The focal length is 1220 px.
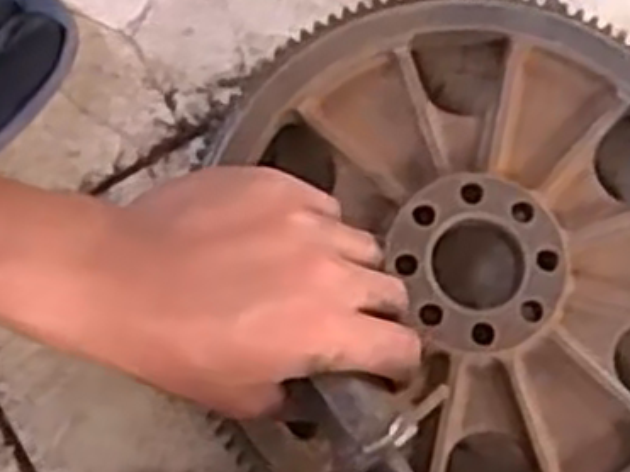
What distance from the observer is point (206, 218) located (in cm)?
42.5

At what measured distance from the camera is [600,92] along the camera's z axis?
688 millimetres

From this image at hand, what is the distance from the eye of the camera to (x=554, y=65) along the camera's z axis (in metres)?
0.691

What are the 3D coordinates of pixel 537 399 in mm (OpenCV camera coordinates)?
(120, 88, 660)

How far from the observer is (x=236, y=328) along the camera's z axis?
16.51 inches

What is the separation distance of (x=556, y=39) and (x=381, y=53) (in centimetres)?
10.1

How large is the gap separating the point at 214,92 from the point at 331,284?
31.2 cm

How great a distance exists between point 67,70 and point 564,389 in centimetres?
33.7

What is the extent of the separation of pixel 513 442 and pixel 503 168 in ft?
0.489

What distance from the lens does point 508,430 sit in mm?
659

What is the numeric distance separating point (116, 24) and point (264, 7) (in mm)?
90

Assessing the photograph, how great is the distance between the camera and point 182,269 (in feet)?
1.367

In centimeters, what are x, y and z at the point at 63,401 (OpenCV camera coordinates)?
(-13.9, 9.1, 67.8)

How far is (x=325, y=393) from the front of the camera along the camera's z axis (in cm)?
44.1

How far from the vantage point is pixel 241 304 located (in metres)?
0.419

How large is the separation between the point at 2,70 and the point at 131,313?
1.010 ft

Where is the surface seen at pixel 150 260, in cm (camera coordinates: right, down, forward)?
(-5.6, 0.8, 41.4)

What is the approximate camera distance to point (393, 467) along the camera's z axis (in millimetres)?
452
